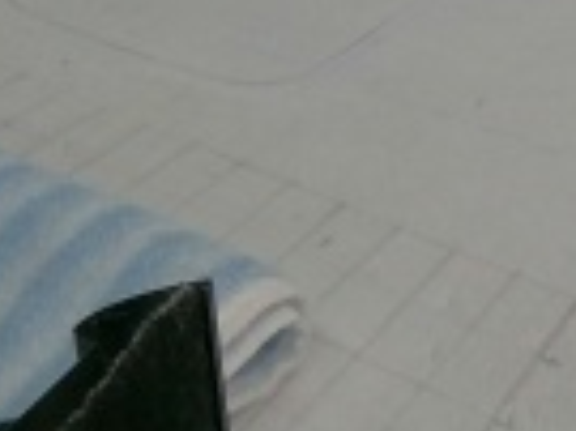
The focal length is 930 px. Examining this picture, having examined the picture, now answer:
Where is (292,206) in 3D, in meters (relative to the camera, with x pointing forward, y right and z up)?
(0.281, 0.002, 0.002)

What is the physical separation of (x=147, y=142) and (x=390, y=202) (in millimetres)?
82

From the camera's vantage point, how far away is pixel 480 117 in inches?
12.31

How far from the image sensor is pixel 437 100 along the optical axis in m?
0.323

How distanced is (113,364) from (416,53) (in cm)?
28.0

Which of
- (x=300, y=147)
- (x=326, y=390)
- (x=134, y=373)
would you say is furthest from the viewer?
(x=300, y=147)

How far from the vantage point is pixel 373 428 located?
21.5cm

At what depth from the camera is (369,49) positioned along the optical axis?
1.144 feet

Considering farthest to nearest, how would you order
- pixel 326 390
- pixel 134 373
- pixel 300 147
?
pixel 300 147
pixel 326 390
pixel 134 373

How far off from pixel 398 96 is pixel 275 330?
13.4cm

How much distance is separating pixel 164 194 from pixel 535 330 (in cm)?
11.9

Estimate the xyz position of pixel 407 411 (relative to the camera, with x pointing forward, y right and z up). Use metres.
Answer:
(0.217, 0.028, -0.047)

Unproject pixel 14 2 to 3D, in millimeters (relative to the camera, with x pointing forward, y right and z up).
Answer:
(397, -101, 81)

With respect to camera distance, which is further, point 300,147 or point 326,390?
point 300,147

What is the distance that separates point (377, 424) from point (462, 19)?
0.203 meters

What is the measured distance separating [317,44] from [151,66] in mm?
59

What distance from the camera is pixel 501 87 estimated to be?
0.328 m

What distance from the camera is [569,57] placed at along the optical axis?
0.341 metres

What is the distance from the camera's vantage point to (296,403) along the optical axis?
224 millimetres

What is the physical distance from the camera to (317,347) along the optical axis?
9.35 inches

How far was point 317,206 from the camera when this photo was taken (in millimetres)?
280
